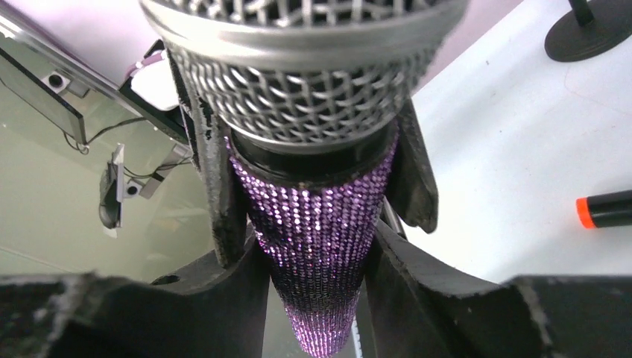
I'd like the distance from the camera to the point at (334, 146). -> About 6.3 cm from the camera.
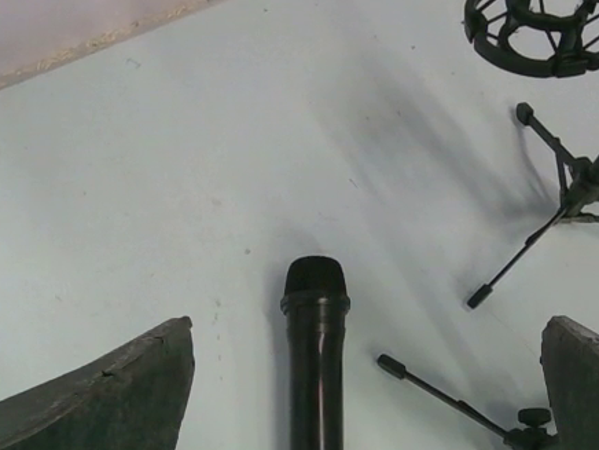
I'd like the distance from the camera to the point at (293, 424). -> About 38.8 cm from the camera.
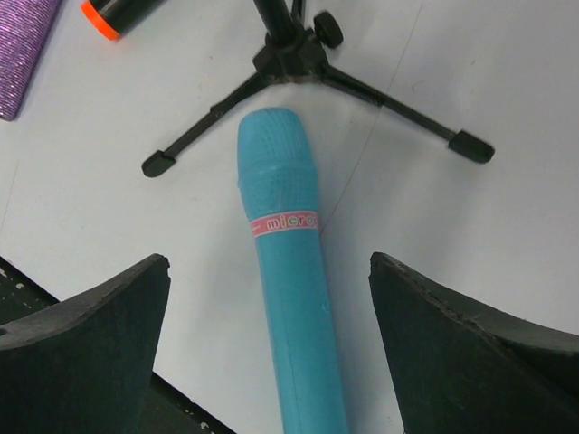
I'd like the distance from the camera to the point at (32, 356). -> About 6.4 cm from the camera.
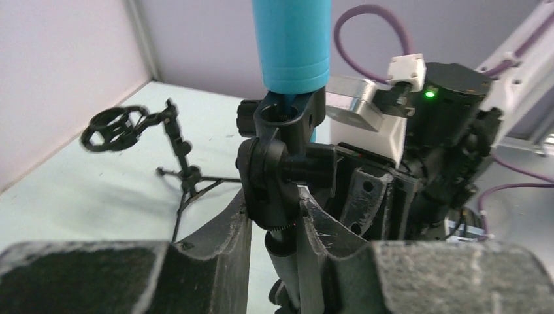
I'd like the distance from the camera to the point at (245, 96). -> About 83.6 cm from the camera.
